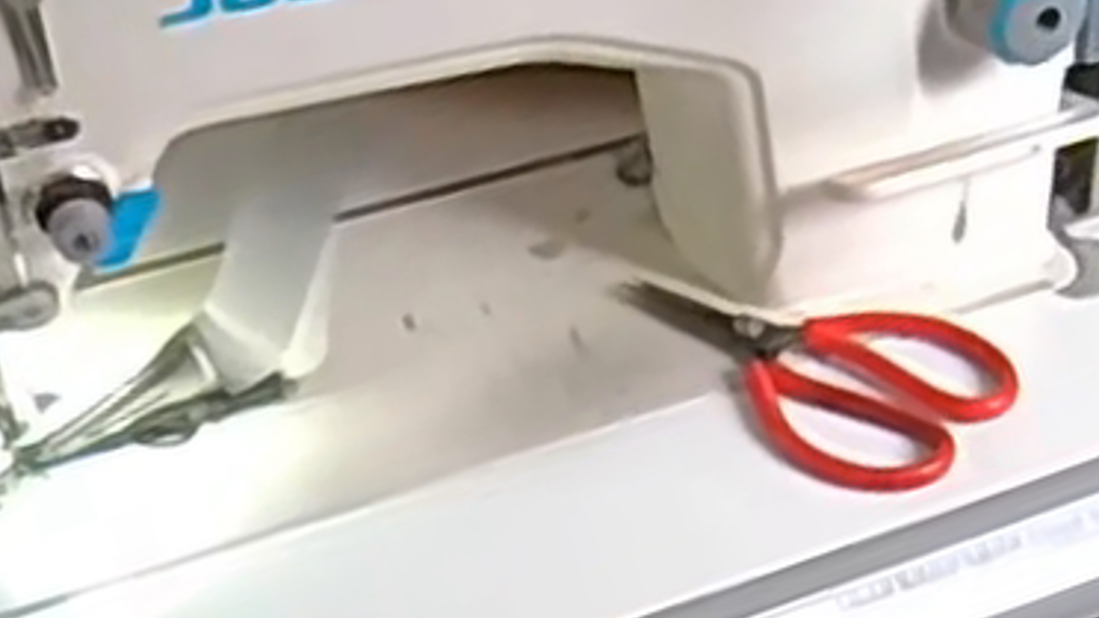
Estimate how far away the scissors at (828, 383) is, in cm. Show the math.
Opposite edges: (646, 306), (1002, 350)
True size across the line of sight ≈ 13.6 cm
Size in the image = √((1002 - 646)² + (350 - 306)²) = 359 px
Focal length ≈ 1910 px
Distance = focal length × true size / size in the image = 1910 × 13.6 / 359 = 72.4 cm
